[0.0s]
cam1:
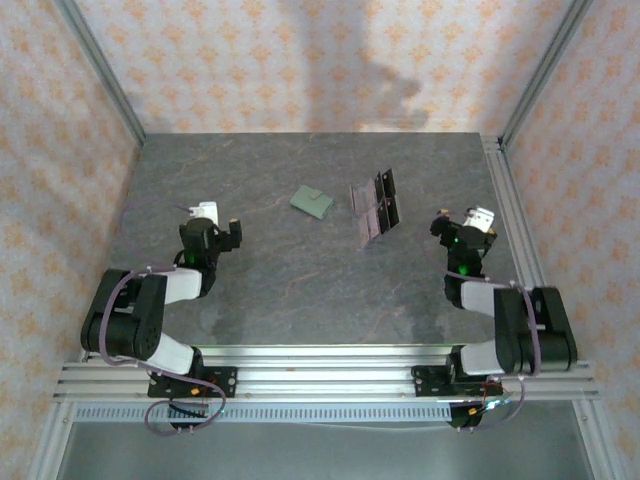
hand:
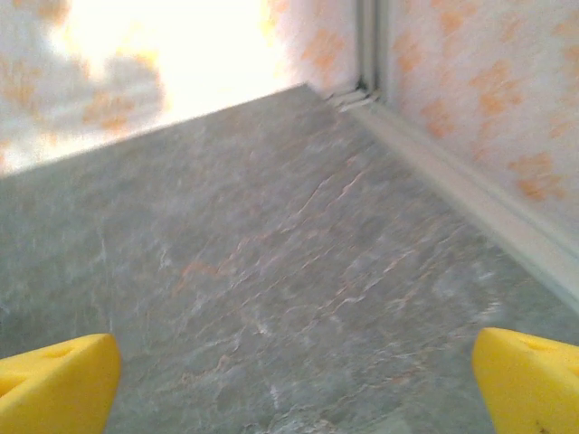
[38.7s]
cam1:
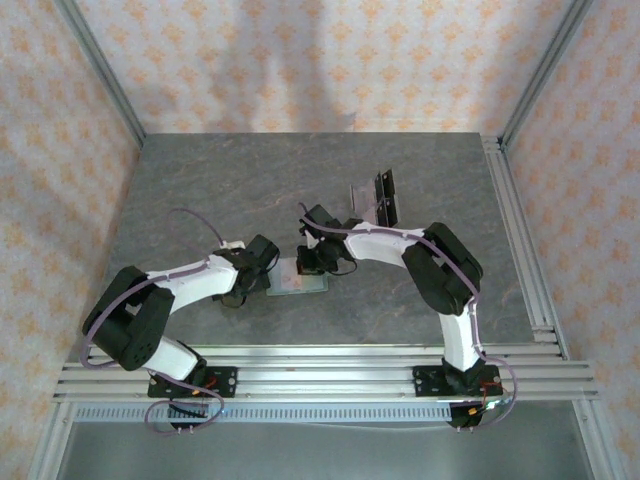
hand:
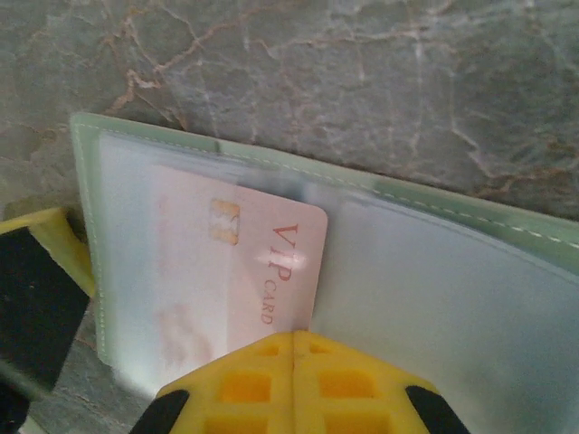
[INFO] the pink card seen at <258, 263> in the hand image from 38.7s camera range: 9.5 cm
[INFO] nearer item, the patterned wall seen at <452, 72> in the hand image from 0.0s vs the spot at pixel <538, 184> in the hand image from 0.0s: the spot at pixel <538, 184> in the hand image from 0.0s
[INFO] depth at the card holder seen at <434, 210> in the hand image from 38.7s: 7.4 cm
